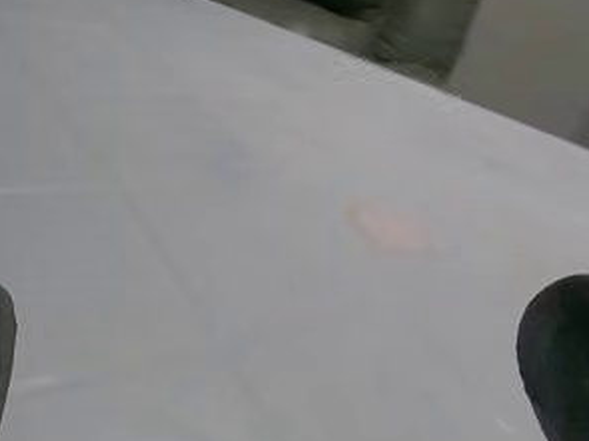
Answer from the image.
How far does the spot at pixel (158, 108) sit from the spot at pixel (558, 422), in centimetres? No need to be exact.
~44 centimetres.
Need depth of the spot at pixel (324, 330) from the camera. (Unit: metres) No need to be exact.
~0.35 metres.
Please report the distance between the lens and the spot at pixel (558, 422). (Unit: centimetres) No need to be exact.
~10 centimetres.
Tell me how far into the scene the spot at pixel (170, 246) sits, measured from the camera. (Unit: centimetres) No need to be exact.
~36 centimetres.
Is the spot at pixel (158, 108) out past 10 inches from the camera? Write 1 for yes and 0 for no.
1
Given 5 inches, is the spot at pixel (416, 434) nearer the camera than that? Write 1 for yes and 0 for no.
0
